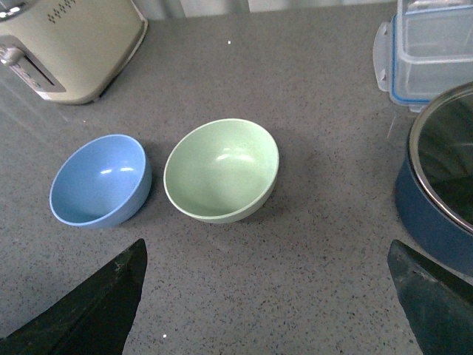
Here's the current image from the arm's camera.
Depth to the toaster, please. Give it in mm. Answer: 483 millimetres
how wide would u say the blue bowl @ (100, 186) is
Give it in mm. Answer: 130 millimetres
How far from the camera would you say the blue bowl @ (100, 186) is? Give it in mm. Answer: 416 millimetres
